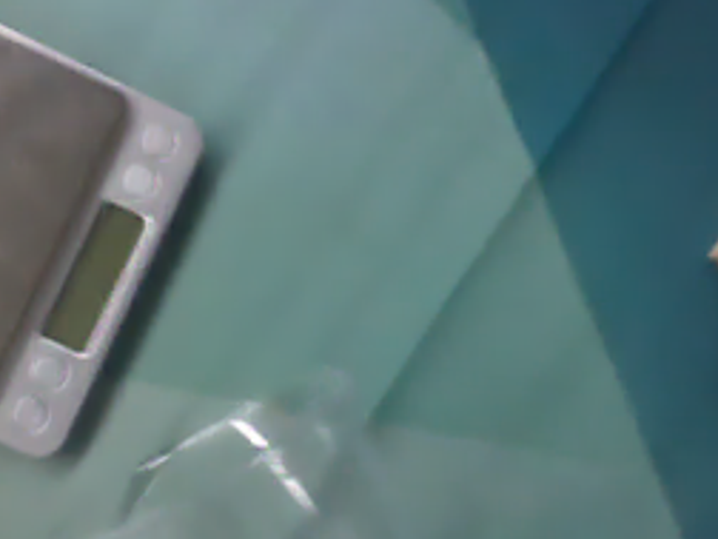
lens-to-point 132,526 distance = 360 millimetres
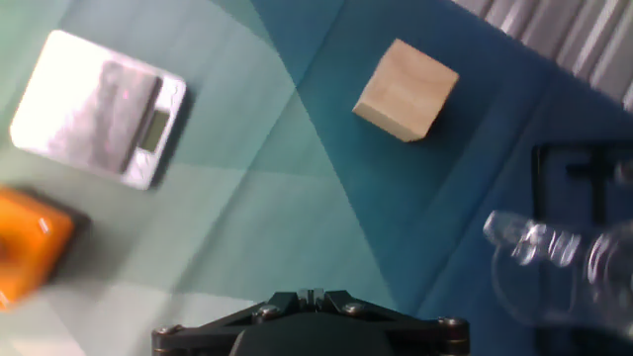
lens-to-point 368,296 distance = 418 millimetres
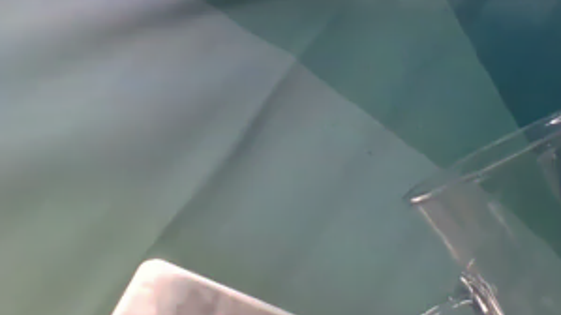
lens-to-point 44,113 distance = 429 millimetres
